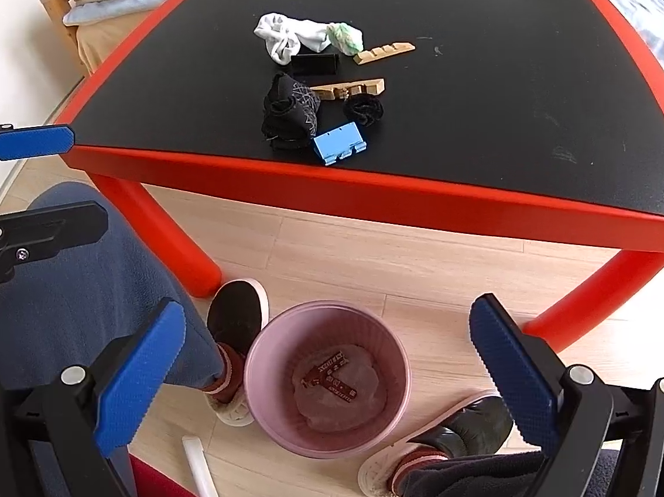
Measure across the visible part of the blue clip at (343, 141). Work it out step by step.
Real span ≈ 3.2 cm
Edge pixels: (317, 153), (360, 134)
Span in pixels = √((360 − 317)² + (153 − 134)²) = 47 px
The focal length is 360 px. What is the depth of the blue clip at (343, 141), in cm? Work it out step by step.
Distance = focal length × real span / span in pixels = 360 × 3.2 / 47 = 24.5 cm
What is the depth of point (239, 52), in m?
0.35
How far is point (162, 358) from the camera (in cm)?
9.0
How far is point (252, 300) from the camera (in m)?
0.66
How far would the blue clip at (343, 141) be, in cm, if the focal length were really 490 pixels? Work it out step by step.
Distance = focal length × real span / span in pixels = 490 × 3.2 / 47 = 33.4 cm
